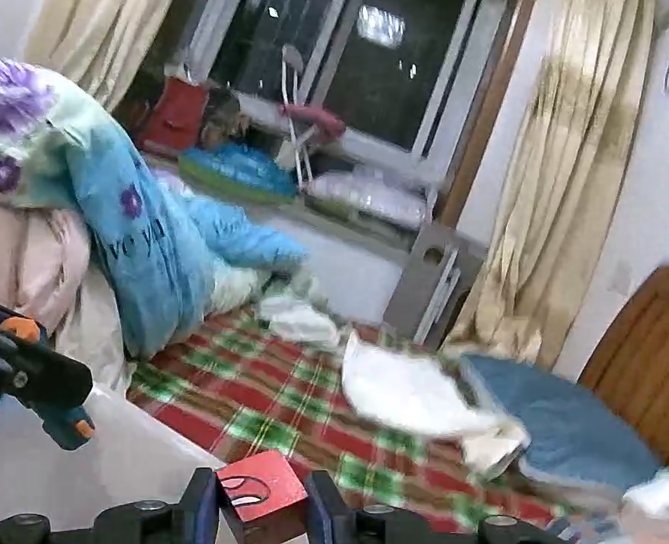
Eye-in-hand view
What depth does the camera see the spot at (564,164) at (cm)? roughly 188.7 cm
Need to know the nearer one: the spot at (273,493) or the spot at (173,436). the spot at (273,493)
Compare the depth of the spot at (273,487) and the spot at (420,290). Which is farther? the spot at (420,290)
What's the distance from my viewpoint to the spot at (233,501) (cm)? roughly 12.3 cm
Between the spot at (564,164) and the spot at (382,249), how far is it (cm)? roughly 76.0 cm
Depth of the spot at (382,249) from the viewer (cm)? roughly 213.7 cm
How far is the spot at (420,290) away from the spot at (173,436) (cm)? roughly 182.4 cm
